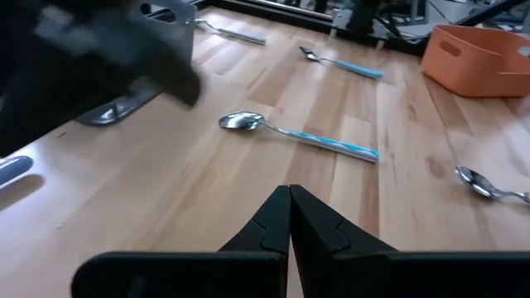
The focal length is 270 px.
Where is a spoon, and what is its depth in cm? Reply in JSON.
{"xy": [240, 120], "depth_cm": 29.7}
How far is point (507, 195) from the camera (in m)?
0.267
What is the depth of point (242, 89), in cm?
36.4
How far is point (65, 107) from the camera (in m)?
0.145
